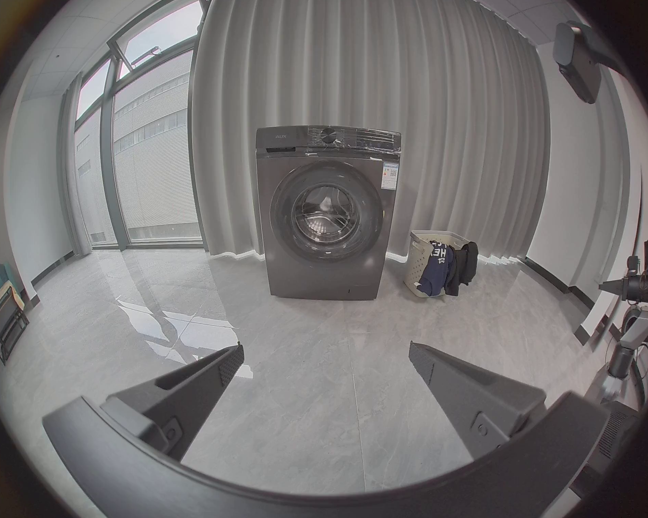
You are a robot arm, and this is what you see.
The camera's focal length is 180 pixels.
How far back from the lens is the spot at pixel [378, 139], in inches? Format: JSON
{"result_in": 23.5}

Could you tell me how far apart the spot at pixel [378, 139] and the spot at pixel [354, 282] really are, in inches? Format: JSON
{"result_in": 26.2}

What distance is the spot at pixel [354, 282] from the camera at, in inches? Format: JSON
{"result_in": 35.7}

